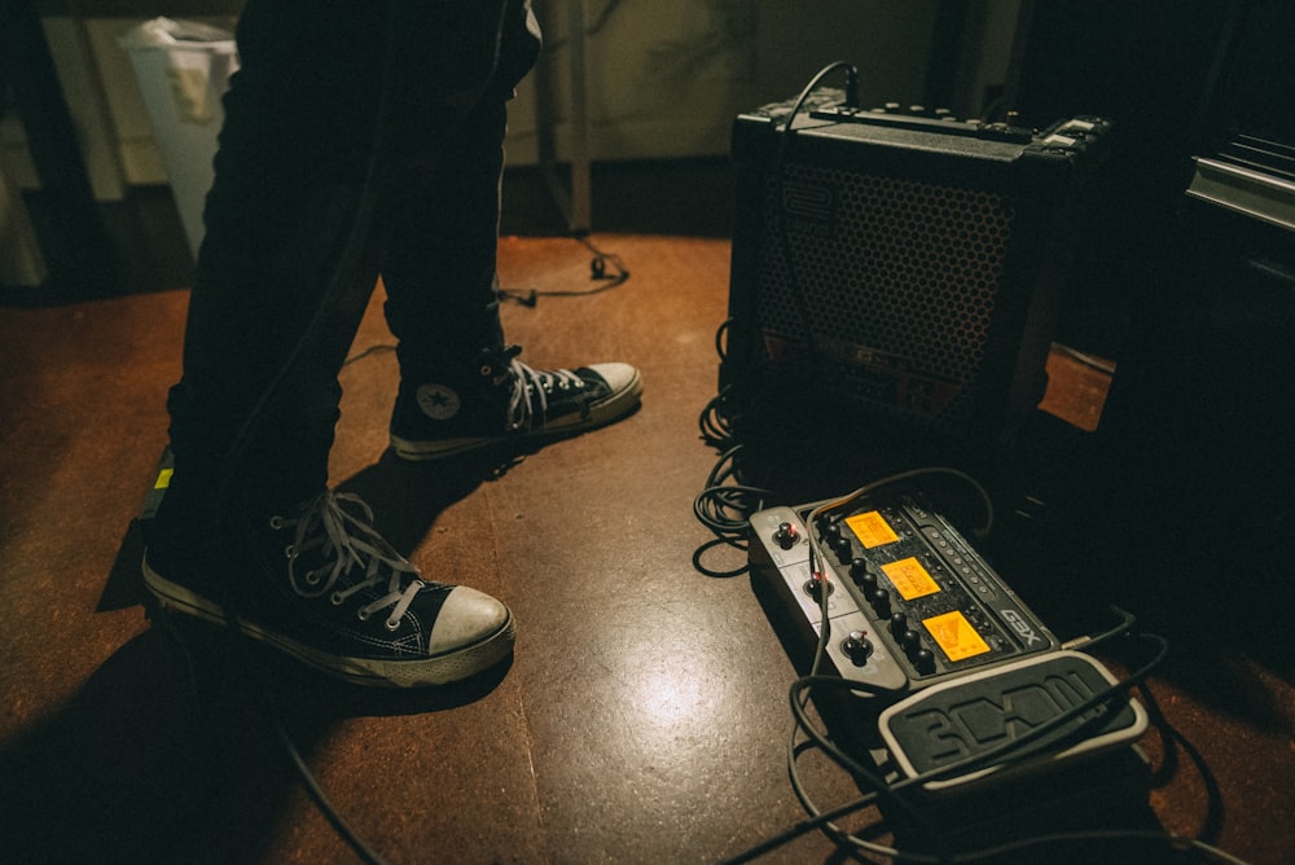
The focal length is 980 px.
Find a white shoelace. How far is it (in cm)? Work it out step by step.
Position in the image: (347, 557)
Opposite edges: (271, 517), (408, 605)
Size in the image = √((408 − 271)² + (605 − 517)²) = 163 px
Actual size ≈ 12.1 cm
Distance = focal length × actual size ÷ size in the image = 980 × 12.1 ÷ 163 = 72.7 cm
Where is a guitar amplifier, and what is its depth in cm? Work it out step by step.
Position in the image: (899, 264)
Opposite edges: (728, 323), (1089, 183)
Size in the image = √((1089 − 728)² + (323 − 183)²) = 387 px
Actual size ≈ 35.7 cm
Distance = focal length × actual size ÷ size in the image = 980 × 35.7 ÷ 387 = 90.4 cm
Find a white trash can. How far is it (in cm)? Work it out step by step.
Position in the image: (184, 104)
Opposite edges: (176, 21), (197, 254)
Size in the image = √((197 − 176)² + (254 − 21)²) = 234 px
Actual size ≈ 31.0 cm
Distance = focal length × actual size ÷ size in the image = 980 × 31.0 ÷ 234 = 129.8 cm
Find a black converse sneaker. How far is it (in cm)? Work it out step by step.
Position in the image: (343, 601)
Opposite edges: (146, 554), (512, 642)
Size in the image = √((512 − 146)² + (642 − 554)²) = 376 px
Actual size ≈ 27.6 cm
Distance = focal length × actual size ÷ size in the image = 980 × 27.6 ÷ 376 = 71.9 cm
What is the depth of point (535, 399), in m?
0.993
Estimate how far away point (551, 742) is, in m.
0.686
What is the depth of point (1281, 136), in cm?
70.0
